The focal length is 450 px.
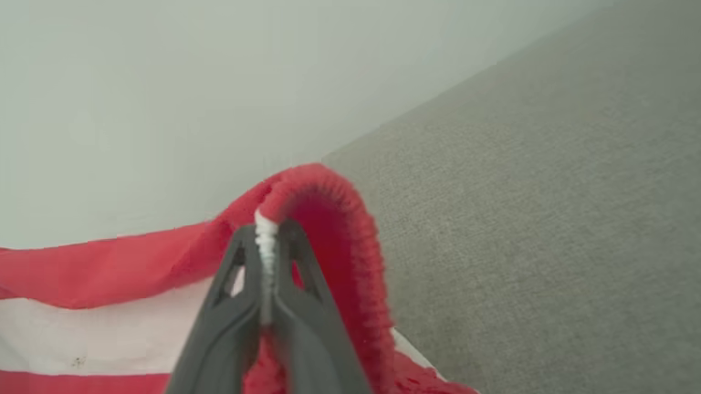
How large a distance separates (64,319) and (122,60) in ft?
1.404

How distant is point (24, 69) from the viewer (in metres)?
0.512

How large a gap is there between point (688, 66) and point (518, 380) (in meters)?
0.180

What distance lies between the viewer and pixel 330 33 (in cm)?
51.0

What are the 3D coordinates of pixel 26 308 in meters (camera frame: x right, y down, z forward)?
(-0.159, 0.056, 0.195)

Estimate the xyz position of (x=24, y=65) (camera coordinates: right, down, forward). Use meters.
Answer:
(-0.418, -0.172, 0.510)

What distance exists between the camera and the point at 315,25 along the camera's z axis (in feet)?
1.657

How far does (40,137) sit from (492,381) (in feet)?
2.104

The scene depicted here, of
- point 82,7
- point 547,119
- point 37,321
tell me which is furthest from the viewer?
point 82,7

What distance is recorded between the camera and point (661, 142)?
0.691 feet

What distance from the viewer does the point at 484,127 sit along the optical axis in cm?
29.1

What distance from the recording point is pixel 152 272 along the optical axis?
162mm

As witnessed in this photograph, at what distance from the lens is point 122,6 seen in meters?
0.482

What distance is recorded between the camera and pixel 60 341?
18.5 cm

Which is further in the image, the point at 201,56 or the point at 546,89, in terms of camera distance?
the point at 201,56

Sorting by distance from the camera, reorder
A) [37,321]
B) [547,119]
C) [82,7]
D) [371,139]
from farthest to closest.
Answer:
[82,7] → [371,139] → [547,119] → [37,321]

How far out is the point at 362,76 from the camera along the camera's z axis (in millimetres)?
540

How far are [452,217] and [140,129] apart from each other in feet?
1.559

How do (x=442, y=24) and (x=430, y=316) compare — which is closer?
(x=430, y=316)

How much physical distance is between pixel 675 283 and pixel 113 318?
205mm

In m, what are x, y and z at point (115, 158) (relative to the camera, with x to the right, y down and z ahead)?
(-0.329, -0.056, 0.585)

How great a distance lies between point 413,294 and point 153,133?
47.7cm

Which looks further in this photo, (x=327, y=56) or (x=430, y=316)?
(x=327, y=56)
